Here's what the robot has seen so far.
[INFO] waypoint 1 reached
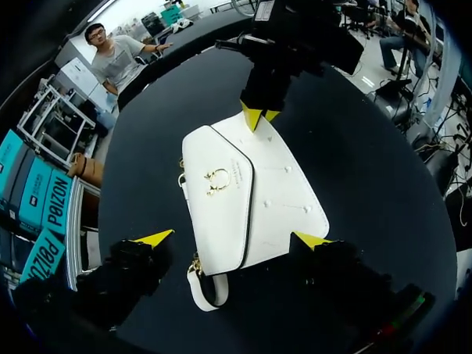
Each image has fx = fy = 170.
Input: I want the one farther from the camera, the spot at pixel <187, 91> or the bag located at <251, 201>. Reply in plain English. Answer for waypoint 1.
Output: Of the spot at pixel <187, 91> and the bag located at <251, 201>, the more distant from the viewpoint is the spot at pixel <187, 91>.
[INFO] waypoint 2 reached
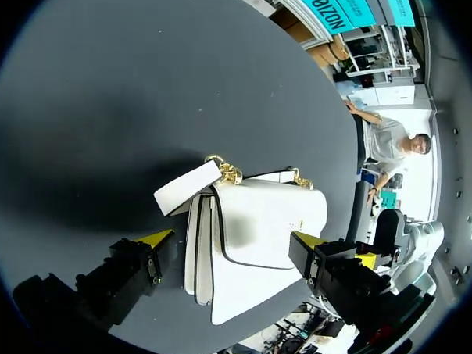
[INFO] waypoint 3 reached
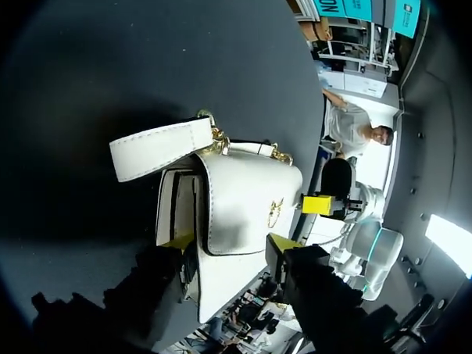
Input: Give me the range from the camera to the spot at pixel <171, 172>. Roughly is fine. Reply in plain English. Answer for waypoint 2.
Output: Judging by eye, the spot at pixel <171, 172> is 141 millimetres from the camera.
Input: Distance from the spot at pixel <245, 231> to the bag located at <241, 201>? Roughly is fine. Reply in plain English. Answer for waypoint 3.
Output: From the bag located at <241, 201> to the spot at pixel <245, 231> it is 25 millimetres.
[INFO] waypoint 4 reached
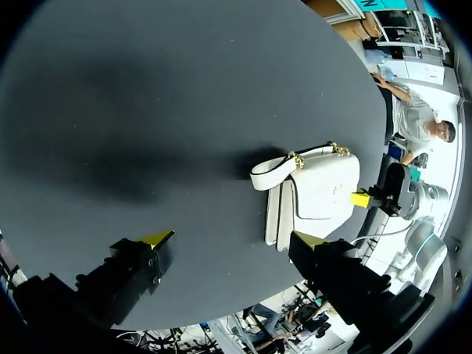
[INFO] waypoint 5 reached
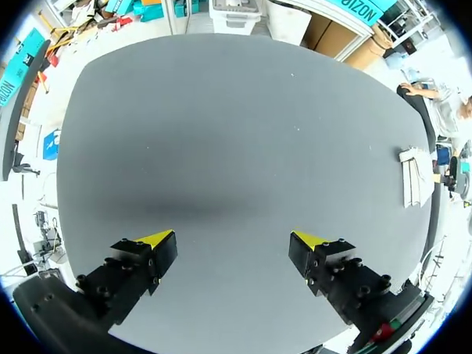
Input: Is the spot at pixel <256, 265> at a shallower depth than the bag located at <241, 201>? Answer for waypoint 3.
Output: No.
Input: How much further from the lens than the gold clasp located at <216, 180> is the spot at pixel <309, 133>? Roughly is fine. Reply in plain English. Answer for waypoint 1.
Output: The front-to-back separation from the gold clasp located at <216, 180> back to the spot at pixel <309, 133> is 43 millimetres.
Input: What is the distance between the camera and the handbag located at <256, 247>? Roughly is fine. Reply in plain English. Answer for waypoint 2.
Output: Measured from the camera, the handbag located at <256, 247> is 127 millimetres away.
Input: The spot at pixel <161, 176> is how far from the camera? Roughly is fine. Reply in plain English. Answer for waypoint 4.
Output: The spot at pixel <161, 176> appears at a camera distance of 154 millimetres.
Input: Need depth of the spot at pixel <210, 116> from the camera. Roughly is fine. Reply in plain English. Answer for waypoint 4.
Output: In camera coordinates, the spot at pixel <210, 116> has a depth of 160 millimetres.
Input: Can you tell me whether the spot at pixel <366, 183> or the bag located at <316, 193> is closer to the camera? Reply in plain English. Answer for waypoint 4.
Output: Comparing how far the spot at pixel <366, 183> and the bag located at <316, 193> are from the camera, the nearer is the bag located at <316, 193>.
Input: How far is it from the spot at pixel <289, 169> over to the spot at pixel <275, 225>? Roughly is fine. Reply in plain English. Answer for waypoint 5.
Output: The straight-line distance between the spot at pixel <289, 169> and the spot at pixel <275, 225> is 77 millimetres.
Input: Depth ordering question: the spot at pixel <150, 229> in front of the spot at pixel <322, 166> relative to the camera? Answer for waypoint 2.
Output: Yes.
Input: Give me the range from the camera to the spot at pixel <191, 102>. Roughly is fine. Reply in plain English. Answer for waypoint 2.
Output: The distance between the camera and the spot at pixel <191, 102> comes out to 147 millimetres.
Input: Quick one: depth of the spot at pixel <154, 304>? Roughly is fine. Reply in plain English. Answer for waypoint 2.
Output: The spot at pixel <154, 304> has a depth from the camera of 129 millimetres.
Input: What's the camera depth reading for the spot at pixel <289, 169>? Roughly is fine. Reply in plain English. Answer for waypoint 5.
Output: From the lens, the spot at pixel <289, 169> is about 213 millimetres away.
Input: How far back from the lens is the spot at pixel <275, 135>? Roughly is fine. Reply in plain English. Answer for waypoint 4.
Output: Judging by eye, the spot at pixel <275, 135> is 205 millimetres from the camera.
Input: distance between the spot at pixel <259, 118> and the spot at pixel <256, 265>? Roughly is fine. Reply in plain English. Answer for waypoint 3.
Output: The spot at pixel <259, 118> and the spot at pixel <256, 265> are 176 millimetres apart.
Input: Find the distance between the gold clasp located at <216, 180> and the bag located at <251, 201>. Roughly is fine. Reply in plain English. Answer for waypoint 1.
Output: The estimated distance from the bag located at <251, 201> to the gold clasp located at <216, 180> is 48 millimetres.
